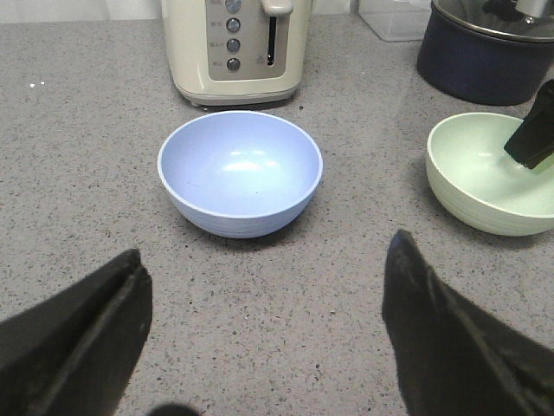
Estimate depth: the point at (174, 74).
Around 476 millimetres

Compare the depth of the point at (485, 396) and the point at (253, 333); which is closer to the camera?
The point at (485, 396)

Which is nearer to the camera, would you say: the point at (263, 394) or the point at (480, 30)?
The point at (263, 394)

distance from camera to the point at (522, 386)?
Around 67 millimetres

What's the depth of the point at (75, 246) in this frame?
Around 339 millimetres

Find the distance between the point at (174, 74) and the point at (253, 333).
Around 306 millimetres

